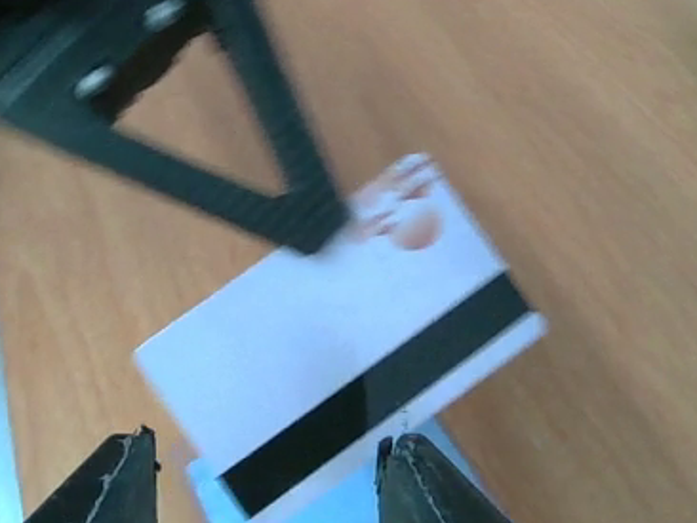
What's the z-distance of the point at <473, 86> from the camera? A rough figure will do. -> I'd estimate 17 inches.
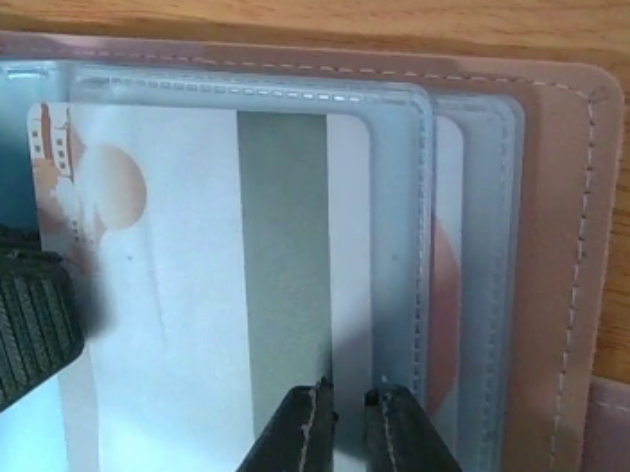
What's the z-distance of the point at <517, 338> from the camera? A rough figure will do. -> I'd estimate 4 inches.
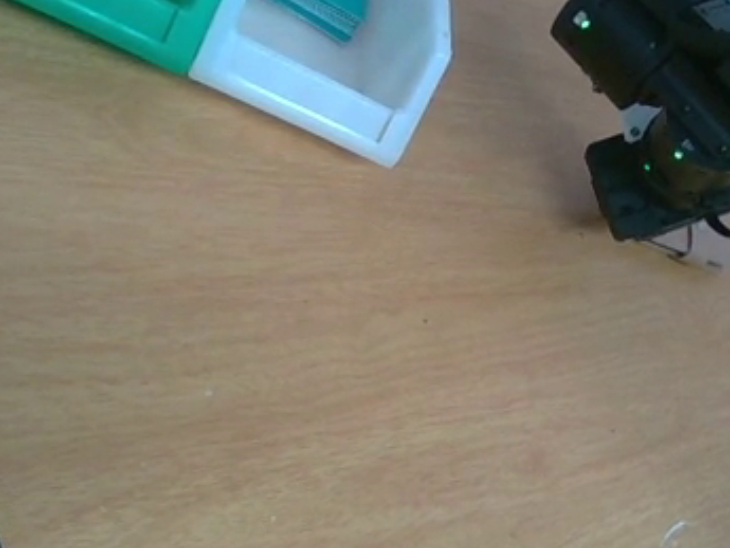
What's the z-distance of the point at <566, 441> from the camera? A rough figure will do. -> I'd estimate 18 inches.
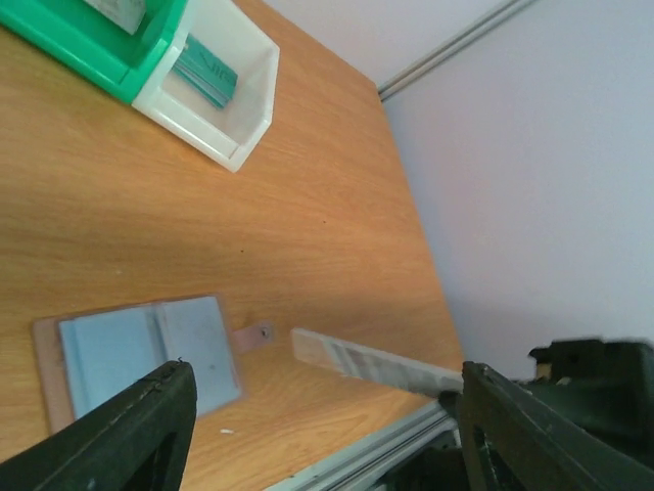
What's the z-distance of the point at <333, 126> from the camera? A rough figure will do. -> I'd estimate 28 inches.
